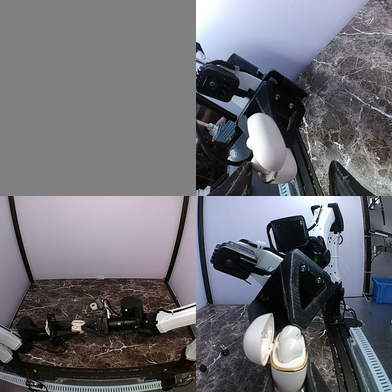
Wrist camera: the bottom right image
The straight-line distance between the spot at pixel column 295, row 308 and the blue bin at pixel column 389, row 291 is 72.3cm.
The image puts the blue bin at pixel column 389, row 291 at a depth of 62.7cm.
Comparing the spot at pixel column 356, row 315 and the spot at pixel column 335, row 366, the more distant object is the spot at pixel column 356, row 315.
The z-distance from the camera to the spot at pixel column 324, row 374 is 29.1cm.
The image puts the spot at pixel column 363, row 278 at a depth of 75.6cm.
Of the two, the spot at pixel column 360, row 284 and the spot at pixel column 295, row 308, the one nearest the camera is the spot at pixel column 295, row 308.
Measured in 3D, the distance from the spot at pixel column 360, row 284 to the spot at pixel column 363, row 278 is 3.9cm.
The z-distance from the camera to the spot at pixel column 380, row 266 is 82.3cm.
